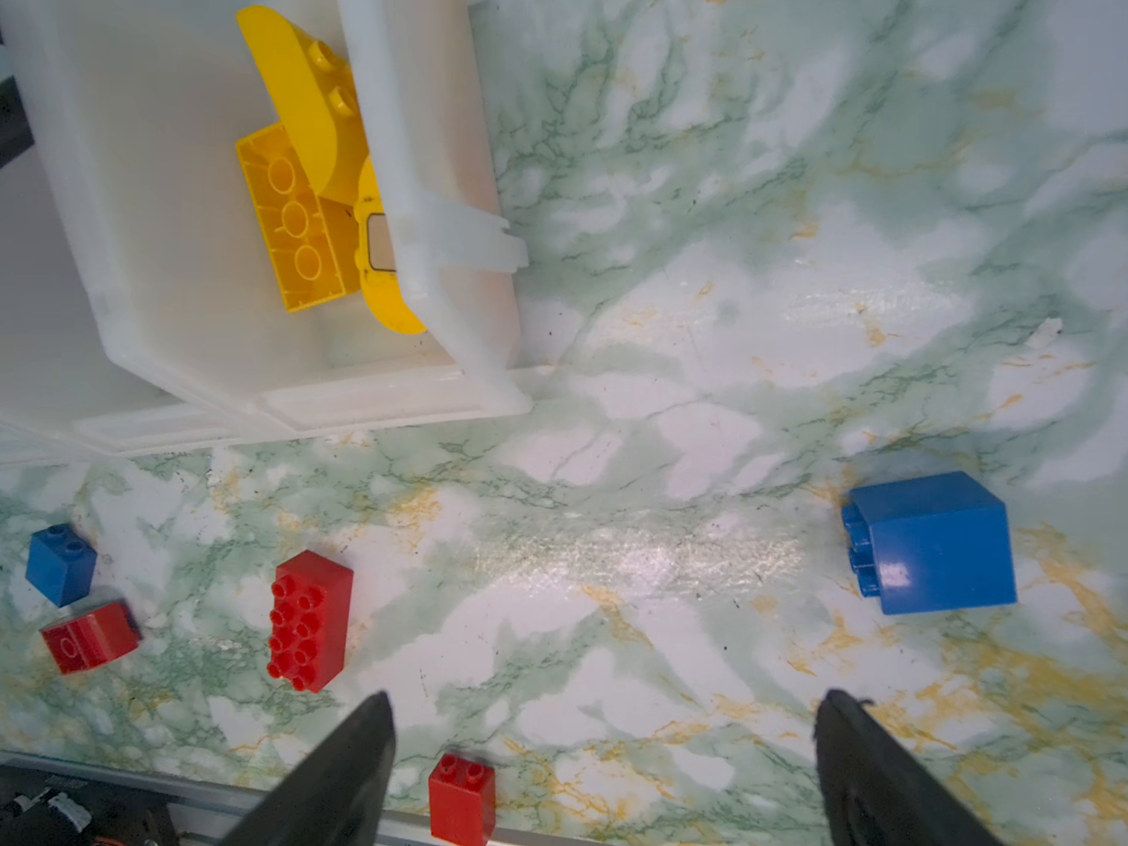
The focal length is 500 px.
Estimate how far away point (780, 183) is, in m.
0.175
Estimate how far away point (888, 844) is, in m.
0.073
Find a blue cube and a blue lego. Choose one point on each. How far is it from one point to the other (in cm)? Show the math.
Blue cube: pixel (63, 557), depth ~ 31.4 cm
Blue lego: pixel (928, 529), depth ~ 15.8 cm
Gap in the image plane ~ 44.3 cm
Depth gap = 31.4 - 15.8 = 15.6 cm
Total distance = sqrt(gap in the image plane**2 + depth gap**2) = sqrt(44.3**2 + 15.6**2) = 47.0 cm
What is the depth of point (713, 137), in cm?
17.8
